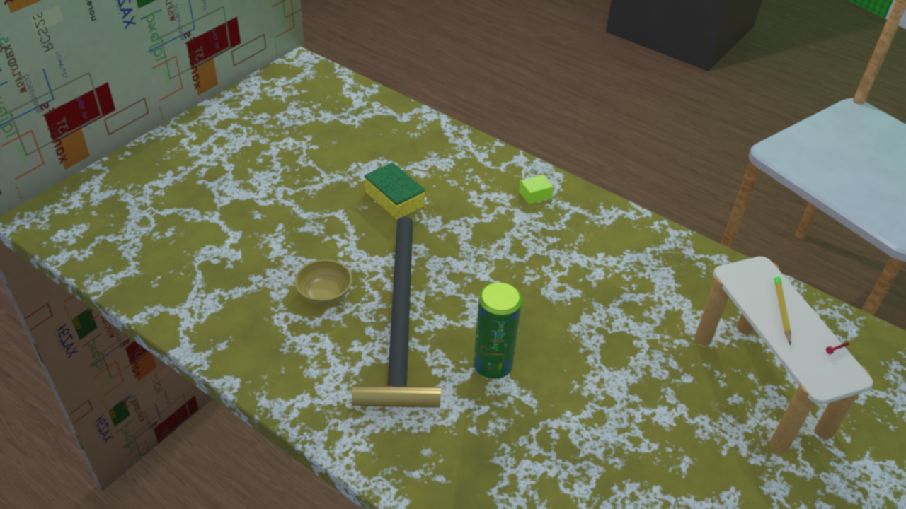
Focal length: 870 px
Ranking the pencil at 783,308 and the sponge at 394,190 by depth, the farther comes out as the sponge.
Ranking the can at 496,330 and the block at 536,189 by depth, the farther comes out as the block.
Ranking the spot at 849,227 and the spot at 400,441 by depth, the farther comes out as the spot at 849,227.
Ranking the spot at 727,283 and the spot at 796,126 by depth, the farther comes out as the spot at 796,126.
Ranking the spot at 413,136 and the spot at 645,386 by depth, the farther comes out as the spot at 413,136.
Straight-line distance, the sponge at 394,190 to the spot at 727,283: 20.4 inches.
